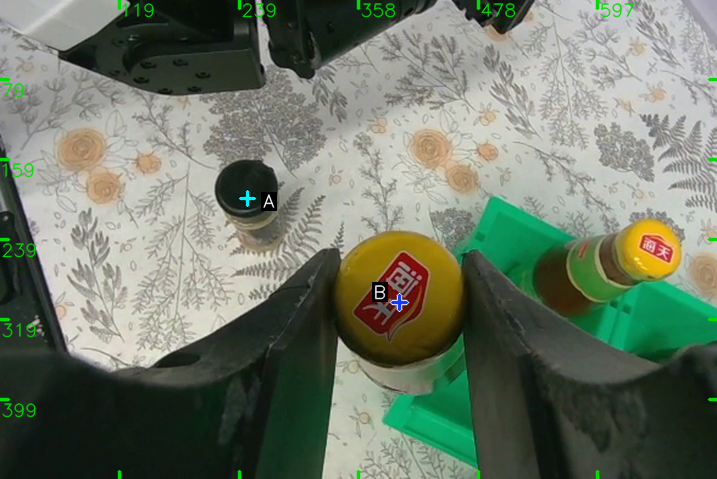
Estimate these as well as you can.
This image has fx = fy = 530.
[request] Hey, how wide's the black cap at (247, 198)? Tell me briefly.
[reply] About 4.0 cm across.
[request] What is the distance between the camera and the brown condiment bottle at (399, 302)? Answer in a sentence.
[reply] The brown condiment bottle at (399, 302) sits about 12.3 cm away.
